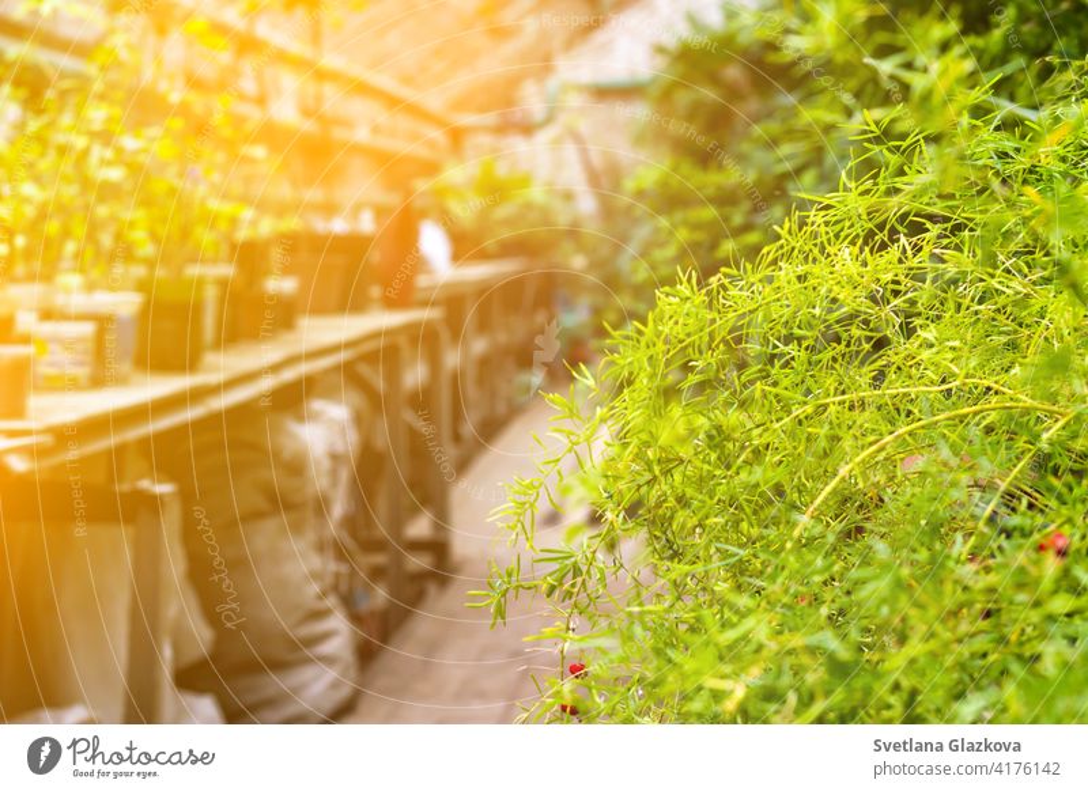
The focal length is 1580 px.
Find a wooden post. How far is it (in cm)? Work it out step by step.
Position in the image: (395, 477)
Edge pixels: (392, 339), (395, 627)
Span in the image = sqrt((395 - 392)^2 + (627 - 339)^2) = 288 px
Real span ≈ 77.0 cm
Distance from the camera = focal length * real span / span in the image = 1580 * 77.0 / 288 = 422.4 cm
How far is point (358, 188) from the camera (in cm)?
489.2
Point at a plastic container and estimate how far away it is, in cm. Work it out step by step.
Position in the image: (109, 329)
Edge pixels: (91, 292), (129, 378)
Span in the image = sqrt((129 - 91)^2 + (378 - 292)^2) = 94 px
Real span ≈ 15.8 cm
Distance from the camera = focal length * real span / span in the image = 1580 * 15.8 / 94 = 265.6 cm
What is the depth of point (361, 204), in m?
4.68
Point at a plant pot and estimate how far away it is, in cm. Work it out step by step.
Position in the image: (174, 324)
Edge pixels: (169, 370), (180, 277)
Span in the image = sqrt((180 - 169)^2 + (370 - 277)^2) = 94 px
Real span ≈ 16.8 cm
Distance from the camera = focal length * real span / span in the image = 1580 * 16.8 / 94 = 282.4 cm
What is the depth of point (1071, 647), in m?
1.50
